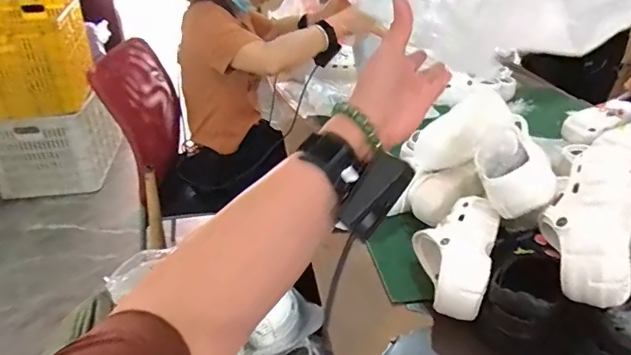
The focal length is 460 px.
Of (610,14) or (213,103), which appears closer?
(610,14)

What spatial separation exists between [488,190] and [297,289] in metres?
0.377

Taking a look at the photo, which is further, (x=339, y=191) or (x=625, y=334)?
(x=625, y=334)

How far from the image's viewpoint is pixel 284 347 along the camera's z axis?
0.822 m

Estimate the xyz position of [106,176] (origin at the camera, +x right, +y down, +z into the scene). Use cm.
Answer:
(-96.4, -0.5, 212.4)

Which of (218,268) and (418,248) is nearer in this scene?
(218,268)

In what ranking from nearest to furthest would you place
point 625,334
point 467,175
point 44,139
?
point 625,334 → point 467,175 → point 44,139

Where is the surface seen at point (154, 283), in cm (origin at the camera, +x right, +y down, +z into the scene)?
(-11.4, 7.5, 32.5)

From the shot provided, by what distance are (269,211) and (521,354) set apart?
1.577 ft

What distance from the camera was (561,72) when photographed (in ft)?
5.267

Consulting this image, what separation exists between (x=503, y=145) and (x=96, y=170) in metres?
1.907

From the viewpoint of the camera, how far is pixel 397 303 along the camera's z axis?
0.730 metres

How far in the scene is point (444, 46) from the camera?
1.279 m

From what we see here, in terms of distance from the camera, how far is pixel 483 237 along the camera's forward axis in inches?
28.32

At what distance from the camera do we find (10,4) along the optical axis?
1746 millimetres

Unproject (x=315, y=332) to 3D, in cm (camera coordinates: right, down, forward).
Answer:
(-0.1, 28.0, 83.0)

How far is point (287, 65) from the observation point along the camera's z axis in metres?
1.021

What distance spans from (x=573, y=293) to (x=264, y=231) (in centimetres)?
45.6

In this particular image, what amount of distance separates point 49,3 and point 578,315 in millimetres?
2296

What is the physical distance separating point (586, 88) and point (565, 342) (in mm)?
1311

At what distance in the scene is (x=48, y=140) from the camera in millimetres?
1869

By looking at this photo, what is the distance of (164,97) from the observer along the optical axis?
1.491 meters

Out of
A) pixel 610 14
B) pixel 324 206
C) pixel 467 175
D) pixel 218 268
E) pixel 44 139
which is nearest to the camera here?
pixel 218 268
